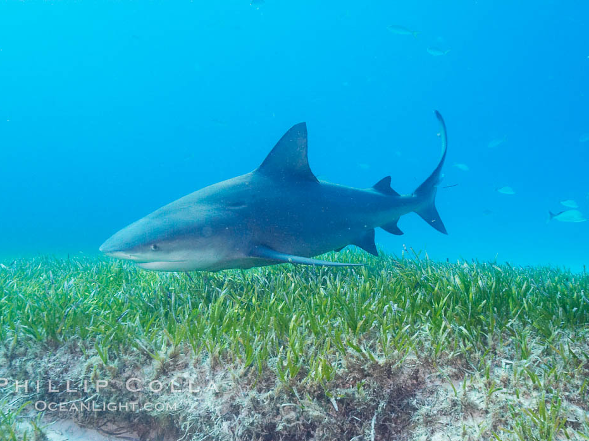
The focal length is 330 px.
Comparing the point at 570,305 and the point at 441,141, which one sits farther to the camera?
the point at 441,141

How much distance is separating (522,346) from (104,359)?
115 inches

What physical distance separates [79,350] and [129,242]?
104 centimetres

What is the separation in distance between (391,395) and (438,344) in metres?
0.47

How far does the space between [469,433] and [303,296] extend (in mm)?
1841

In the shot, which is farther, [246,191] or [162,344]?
[246,191]

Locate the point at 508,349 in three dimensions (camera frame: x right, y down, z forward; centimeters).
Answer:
(146, 88, 226)

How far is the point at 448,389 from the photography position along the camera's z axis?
2.10 meters

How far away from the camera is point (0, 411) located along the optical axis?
2171 mm

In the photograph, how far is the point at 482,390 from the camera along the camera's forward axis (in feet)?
6.66

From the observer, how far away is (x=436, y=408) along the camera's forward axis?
6.69ft

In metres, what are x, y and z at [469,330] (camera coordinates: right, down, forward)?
(1.29, 0.81, 2.44)

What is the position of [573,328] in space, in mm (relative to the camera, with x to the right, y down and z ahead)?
(2015, 779, 2386)

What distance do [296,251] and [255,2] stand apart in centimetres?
2316

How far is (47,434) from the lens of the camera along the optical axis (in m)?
2.35

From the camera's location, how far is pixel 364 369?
217 cm

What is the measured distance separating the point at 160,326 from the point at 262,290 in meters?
1.24

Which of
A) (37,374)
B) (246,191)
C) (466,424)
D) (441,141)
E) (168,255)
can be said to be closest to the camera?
(466,424)

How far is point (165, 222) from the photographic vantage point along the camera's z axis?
3.58 meters

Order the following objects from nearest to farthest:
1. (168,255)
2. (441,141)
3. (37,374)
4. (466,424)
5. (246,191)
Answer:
(466,424), (37,374), (168,255), (246,191), (441,141)

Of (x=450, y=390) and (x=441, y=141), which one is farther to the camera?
(x=441, y=141)

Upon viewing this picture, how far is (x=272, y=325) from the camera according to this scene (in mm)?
2612

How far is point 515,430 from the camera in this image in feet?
5.72
